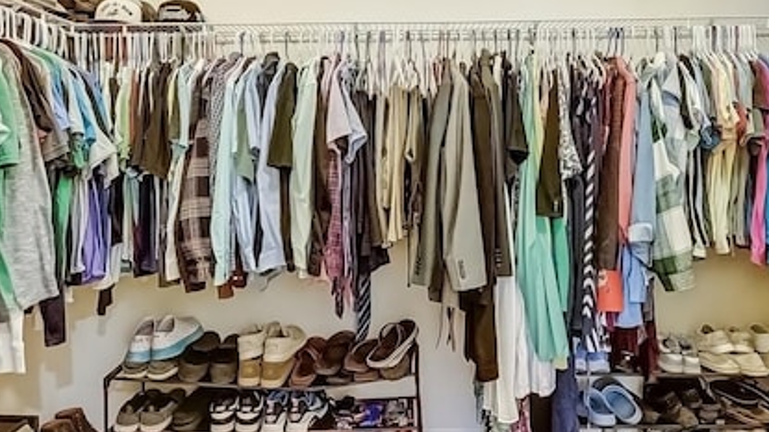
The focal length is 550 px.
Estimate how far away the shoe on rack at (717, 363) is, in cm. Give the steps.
Edge pixels: (699, 360), (739, 366)
True size ~ 16.0 cm
Size in the image = sqrt((739 - 699)**2 + (366 - 360)**2) = 40 px
Distance from the camera = focal length * true size / size in the image = 550 * 16.0 / 40 = 220.0 cm
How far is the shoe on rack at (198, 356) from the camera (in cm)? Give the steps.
Edge pixels: (208, 331), (187, 382)
True size ~ 22.0 cm
Size in the image = sqrt((208 - 187)**2 + (382 - 331)**2) = 55 px
Distance from the camera = focal length * true size / size in the image = 550 * 22.0 / 55 = 220.0 cm
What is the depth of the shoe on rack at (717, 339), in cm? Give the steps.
Edge pixels: (696, 343), (732, 343)
True size ~ 14.4 cm
Size in the image = 732 - 696 = 36 px
Distance from the camera = focal length * true size / size in the image = 550 * 14.4 / 36 = 220.0 cm
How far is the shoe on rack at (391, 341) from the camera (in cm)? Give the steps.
Edge pixels: (407, 319), (380, 370)
True size ~ 23.1 cm
Size in the image = sqrt((407 - 380)**2 + (370 - 319)**2) = 58 px
Distance from the camera = focal length * true size / size in the image = 550 * 23.1 / 58 = 219.1 cm
